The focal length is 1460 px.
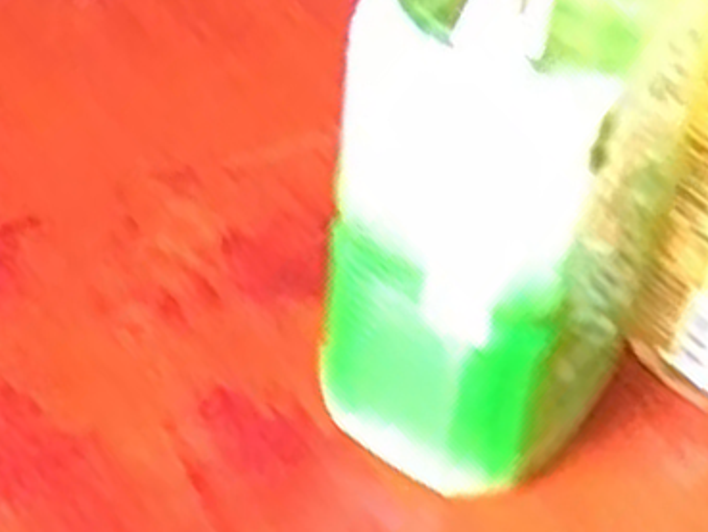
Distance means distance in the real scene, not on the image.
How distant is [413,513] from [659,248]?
11.2cm

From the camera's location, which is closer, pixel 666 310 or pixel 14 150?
pixel 666 310

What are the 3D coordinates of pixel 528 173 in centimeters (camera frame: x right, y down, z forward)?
(4.4, -2.3, 36.9)

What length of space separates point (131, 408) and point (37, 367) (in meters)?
0.036

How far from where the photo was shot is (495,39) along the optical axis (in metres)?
0.353

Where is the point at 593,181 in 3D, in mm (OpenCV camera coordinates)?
(60, -21, 368)

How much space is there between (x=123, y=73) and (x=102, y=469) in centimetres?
19.9

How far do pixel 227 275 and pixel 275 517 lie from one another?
10.7cm

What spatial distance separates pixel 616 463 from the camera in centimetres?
47.4

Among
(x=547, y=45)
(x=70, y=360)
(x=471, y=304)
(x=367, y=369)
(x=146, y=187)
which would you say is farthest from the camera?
(x=146, y=187)

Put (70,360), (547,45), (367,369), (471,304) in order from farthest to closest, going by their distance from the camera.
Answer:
1. (70,360)
2. (367,369)
3. (471,304)
4. (547,45)

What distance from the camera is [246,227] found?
1.783 feet

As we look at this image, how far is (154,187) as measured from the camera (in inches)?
21.85

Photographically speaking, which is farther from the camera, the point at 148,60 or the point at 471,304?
the point at 148,60

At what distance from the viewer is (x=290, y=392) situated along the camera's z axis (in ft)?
1.614

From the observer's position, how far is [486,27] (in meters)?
0.354

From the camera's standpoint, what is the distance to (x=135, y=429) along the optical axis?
47.5 cm

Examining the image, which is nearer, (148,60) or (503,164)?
(503,164)

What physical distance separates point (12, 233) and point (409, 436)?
0.178 metres

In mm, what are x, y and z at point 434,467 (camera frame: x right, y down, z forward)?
(24, 62, 451)

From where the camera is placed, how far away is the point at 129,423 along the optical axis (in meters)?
0.476

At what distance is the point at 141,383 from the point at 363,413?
8.4 centimetres

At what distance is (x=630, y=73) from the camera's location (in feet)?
1.193
